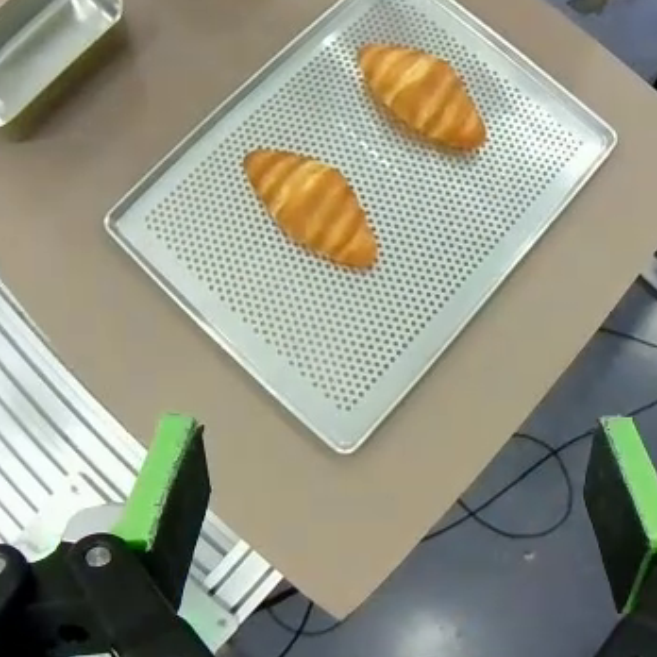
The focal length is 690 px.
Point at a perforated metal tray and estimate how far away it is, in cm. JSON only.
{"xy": [336, 342], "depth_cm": 59.3}
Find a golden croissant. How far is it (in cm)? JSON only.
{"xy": [421, 89], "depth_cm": 61.5}
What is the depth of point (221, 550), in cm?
65.7
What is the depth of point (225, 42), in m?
0.666
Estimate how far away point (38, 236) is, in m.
0.595
